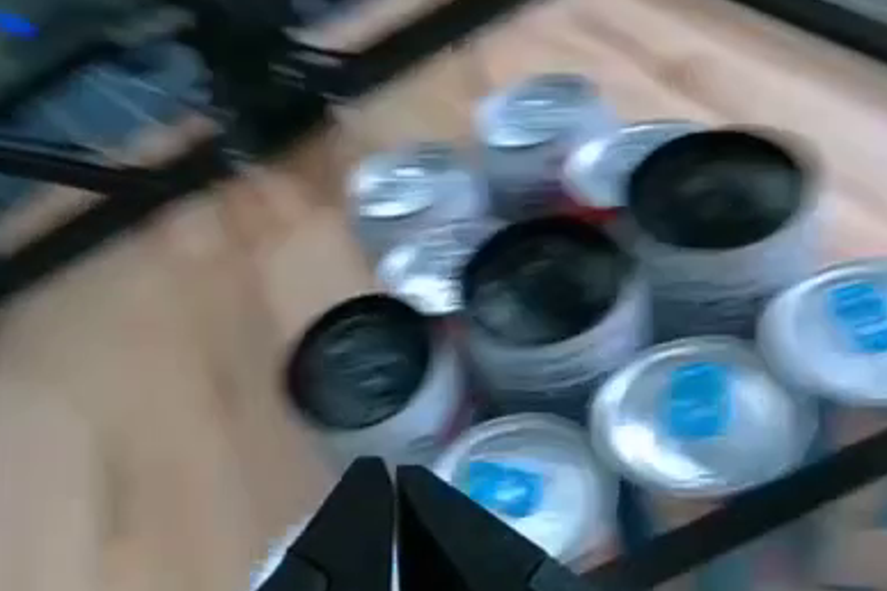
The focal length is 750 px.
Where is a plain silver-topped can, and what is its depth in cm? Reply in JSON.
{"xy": [519, 463], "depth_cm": 22.0}
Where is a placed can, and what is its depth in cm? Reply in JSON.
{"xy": [723, 186], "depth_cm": 22.5}
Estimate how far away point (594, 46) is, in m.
0.64
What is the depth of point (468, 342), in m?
0.23
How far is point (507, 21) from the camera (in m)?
0.72
